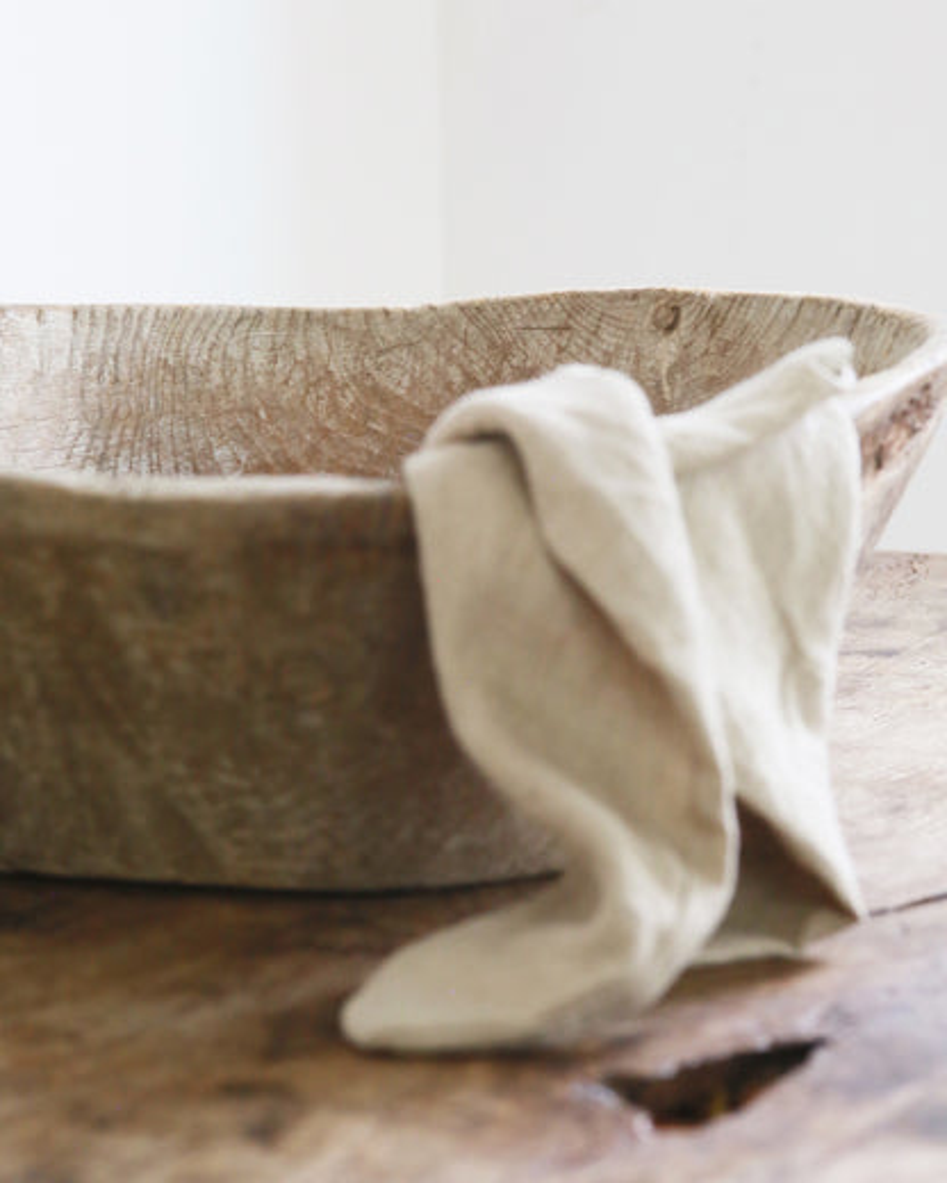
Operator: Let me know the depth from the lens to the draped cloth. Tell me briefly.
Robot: Somewhere near 41.6in.
